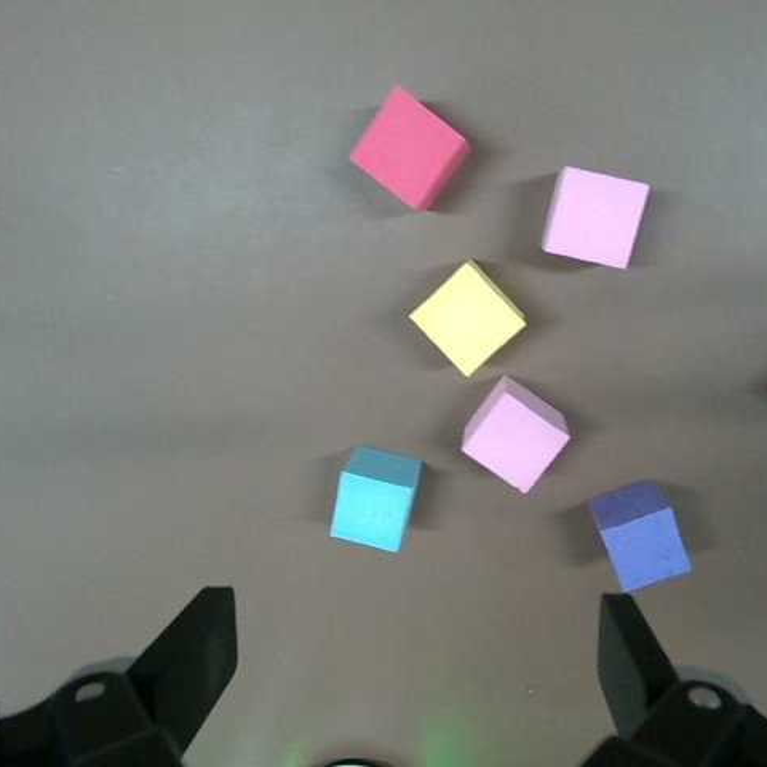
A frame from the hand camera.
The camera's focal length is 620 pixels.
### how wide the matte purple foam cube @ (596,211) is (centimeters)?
6.4cm

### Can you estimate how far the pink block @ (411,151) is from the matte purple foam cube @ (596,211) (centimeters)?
13.7cm

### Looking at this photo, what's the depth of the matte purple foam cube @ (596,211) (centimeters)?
43.4cm

